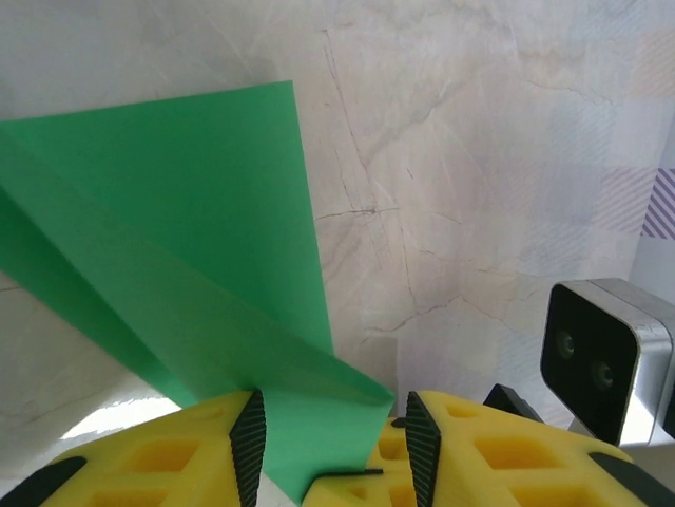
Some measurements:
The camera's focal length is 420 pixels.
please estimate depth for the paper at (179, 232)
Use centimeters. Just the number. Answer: 9.5
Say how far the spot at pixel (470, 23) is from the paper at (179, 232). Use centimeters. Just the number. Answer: 14.0
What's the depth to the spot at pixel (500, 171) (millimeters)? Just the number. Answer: 204
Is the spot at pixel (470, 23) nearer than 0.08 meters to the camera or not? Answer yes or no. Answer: no
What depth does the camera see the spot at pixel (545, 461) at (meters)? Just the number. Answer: 0.063
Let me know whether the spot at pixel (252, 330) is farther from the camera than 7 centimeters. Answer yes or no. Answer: yes
